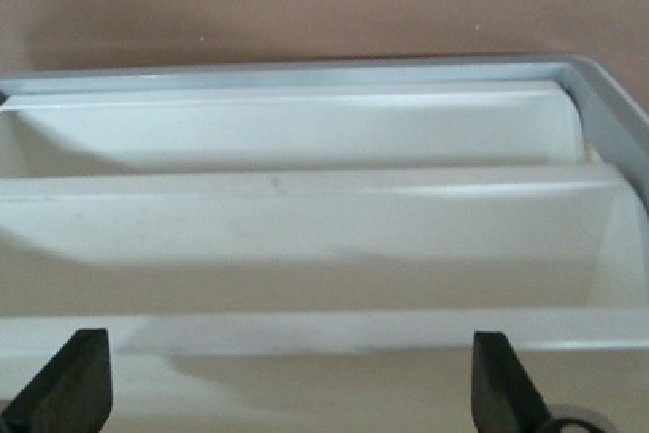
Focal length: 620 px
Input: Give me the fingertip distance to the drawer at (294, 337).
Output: Approximately 0.017 metres
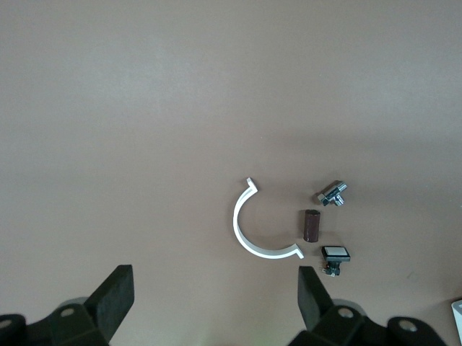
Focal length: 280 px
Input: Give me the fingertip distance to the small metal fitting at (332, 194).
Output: Approximately 0.430 metres
